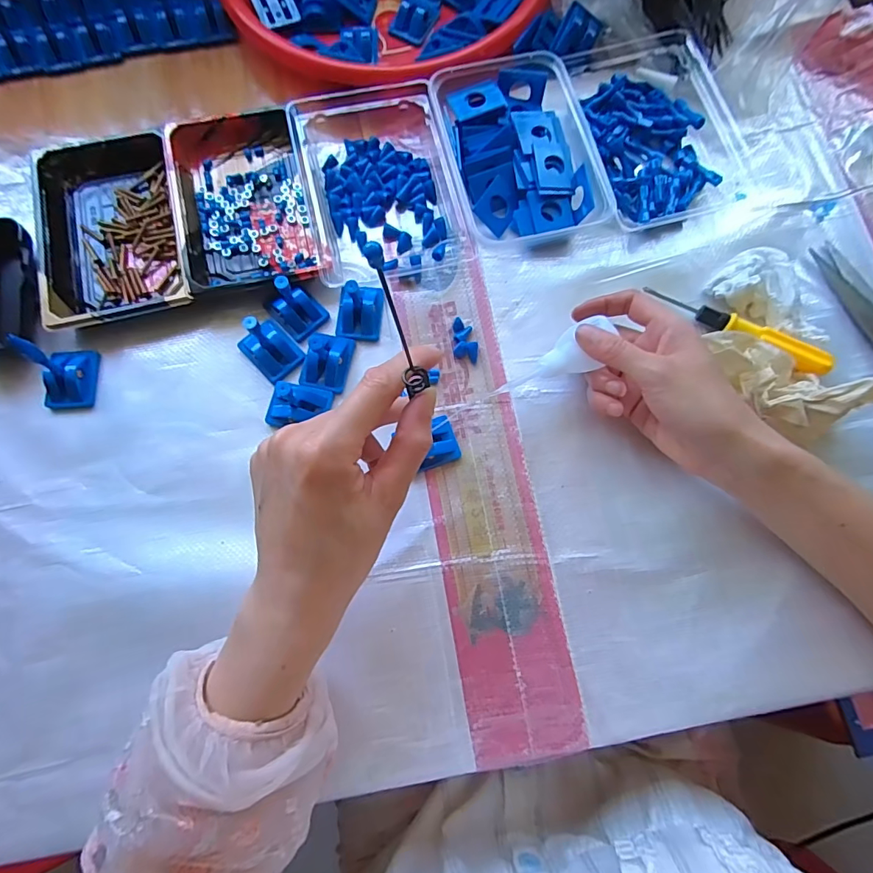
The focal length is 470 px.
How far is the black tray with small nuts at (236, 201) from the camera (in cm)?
38.1
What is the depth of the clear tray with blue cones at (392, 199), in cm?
38.5
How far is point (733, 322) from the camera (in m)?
0.35
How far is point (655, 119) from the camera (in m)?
0.38
